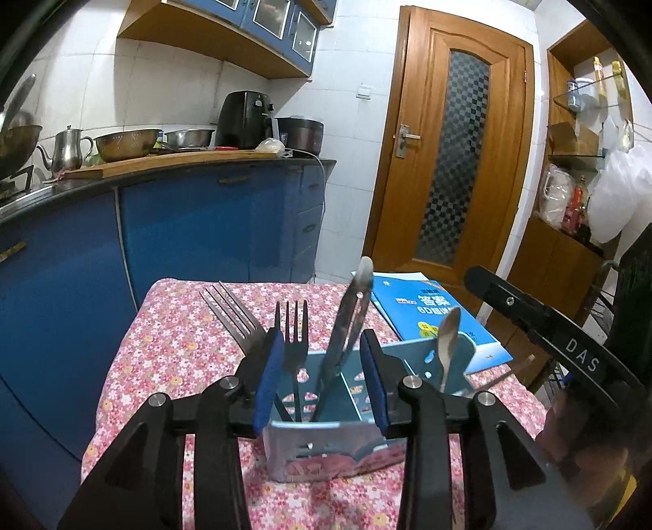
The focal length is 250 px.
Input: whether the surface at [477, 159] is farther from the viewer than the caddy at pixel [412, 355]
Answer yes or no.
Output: yes
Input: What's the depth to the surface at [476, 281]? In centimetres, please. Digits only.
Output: 14.3
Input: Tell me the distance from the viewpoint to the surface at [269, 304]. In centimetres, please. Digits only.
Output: 39.7
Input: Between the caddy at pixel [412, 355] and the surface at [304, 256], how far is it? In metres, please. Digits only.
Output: 1.261
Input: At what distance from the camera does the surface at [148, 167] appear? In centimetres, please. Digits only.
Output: 36.2
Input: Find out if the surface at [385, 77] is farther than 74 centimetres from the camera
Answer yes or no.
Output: yes
